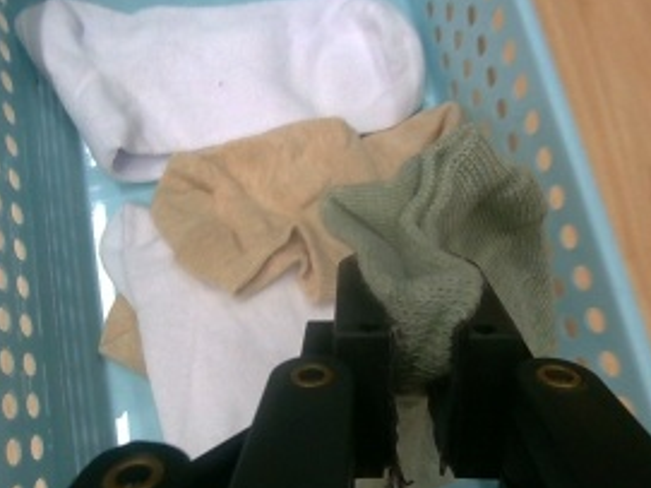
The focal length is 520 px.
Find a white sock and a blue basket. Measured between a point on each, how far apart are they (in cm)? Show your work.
White sock: pixel (178, 78), depth: about 23.9 cm
Blue basket: pixel (10, 405), depth: about 17.4 cm
Difference across the image: about 13.8 cm
Depth difference = 23.9 - 17.4 = 6.5 cm
Straight-line distance = sqrt(difference across the image^2 + depth difference^2) = sqrt(13.8^2 + 6.5^2) = 15.3 cm
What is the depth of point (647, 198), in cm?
27.3
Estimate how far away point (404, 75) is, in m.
0.258
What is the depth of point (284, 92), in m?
0.246
